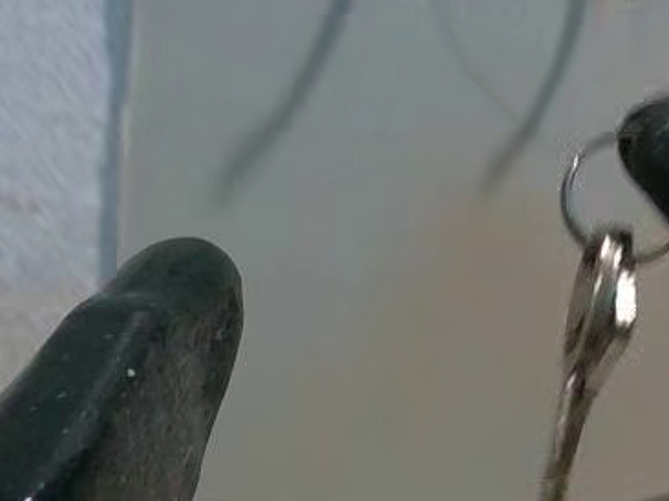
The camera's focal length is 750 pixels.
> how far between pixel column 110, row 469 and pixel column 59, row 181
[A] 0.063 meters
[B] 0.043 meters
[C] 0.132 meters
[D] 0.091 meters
D
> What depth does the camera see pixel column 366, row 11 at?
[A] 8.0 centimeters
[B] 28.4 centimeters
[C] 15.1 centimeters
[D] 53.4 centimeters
C
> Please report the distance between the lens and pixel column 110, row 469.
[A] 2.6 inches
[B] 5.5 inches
A
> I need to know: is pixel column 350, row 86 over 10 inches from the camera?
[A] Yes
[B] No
B
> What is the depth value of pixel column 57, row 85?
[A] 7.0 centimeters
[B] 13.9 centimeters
B
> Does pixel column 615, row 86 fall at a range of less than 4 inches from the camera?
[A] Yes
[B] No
B
